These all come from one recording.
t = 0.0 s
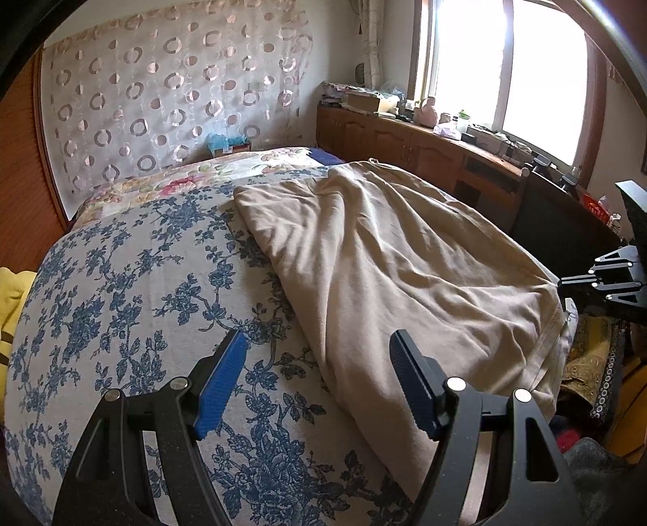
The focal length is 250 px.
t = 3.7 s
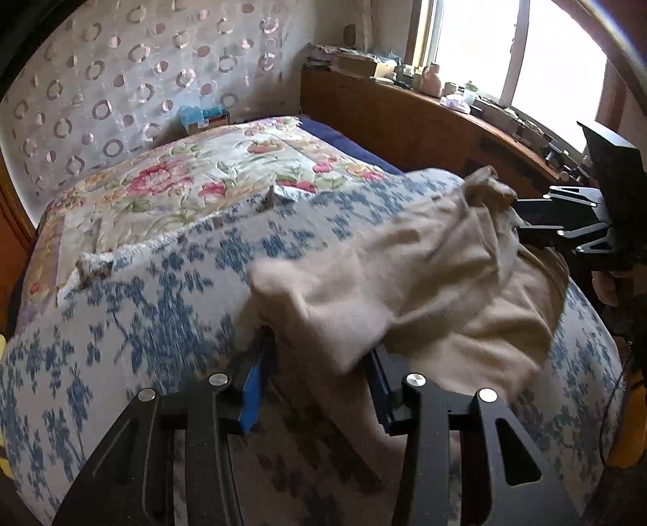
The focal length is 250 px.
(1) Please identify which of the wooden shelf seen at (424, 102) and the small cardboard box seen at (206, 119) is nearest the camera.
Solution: the wooden shelf
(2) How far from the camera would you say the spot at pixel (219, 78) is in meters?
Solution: roughly 1.260 m
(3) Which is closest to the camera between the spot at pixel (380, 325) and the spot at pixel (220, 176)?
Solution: the spot at pixel (380, 325)
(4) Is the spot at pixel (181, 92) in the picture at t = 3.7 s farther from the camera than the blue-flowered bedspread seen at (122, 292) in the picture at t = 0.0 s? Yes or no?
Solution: yes
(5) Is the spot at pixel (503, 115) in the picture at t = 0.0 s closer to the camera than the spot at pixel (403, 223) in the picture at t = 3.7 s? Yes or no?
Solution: no
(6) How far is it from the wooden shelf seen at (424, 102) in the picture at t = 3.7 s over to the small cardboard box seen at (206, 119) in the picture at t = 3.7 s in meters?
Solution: roughly 1.337 m
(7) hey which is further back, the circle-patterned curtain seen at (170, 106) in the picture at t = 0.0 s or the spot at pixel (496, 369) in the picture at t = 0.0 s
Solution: the circle-patterned curtain seen at (170, 106) in the picture at t = 0.0 s
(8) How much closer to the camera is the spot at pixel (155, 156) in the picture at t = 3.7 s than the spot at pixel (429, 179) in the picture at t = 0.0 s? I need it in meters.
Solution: 0.457 m
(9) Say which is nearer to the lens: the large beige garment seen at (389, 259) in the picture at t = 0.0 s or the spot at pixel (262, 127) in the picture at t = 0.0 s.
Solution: the large beige garment seen at (389, 259) in the picture at t = 0.0 s
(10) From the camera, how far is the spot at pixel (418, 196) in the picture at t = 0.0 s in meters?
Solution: roughly 0.292 m
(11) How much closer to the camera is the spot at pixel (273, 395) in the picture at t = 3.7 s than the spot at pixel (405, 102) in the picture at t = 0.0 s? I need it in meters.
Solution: 1.373 m
